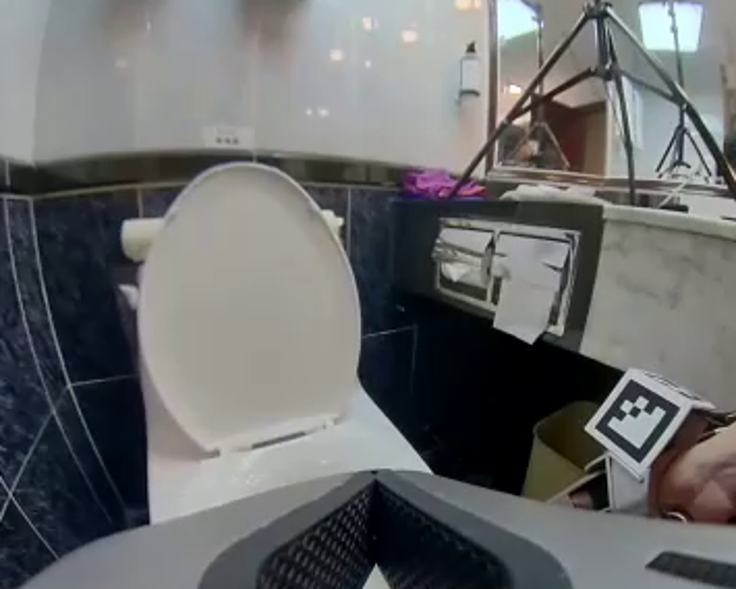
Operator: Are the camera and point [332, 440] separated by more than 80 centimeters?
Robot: No.
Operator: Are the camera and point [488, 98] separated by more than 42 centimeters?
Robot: Yes.
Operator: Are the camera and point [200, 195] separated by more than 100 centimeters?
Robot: No.
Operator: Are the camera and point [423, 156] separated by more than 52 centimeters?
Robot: Yes.
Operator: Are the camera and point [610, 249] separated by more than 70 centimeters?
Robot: No.
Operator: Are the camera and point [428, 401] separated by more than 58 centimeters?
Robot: Yes.
